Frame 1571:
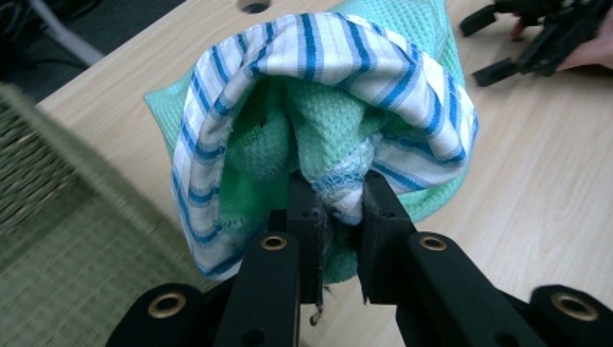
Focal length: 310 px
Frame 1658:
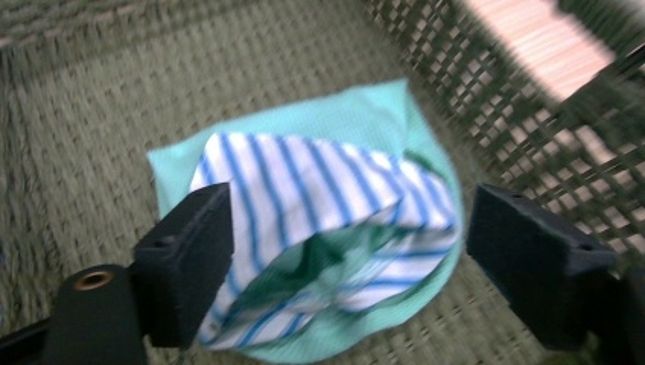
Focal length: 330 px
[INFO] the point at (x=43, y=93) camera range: 22.3 cm
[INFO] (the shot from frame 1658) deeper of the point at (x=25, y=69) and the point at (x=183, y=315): the point at (x=25, y=69)
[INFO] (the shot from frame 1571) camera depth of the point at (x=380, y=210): 8.0 cm
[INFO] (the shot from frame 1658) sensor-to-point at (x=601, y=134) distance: 13.5 cm
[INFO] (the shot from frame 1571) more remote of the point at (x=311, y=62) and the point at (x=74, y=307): the point at (x=74, y=307)
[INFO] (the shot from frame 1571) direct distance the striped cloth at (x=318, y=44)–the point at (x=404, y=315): 6.9 cm
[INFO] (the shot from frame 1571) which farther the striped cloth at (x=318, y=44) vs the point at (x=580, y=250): the point at (x=580, y=250)
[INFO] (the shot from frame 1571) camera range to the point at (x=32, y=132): 26.1 cm
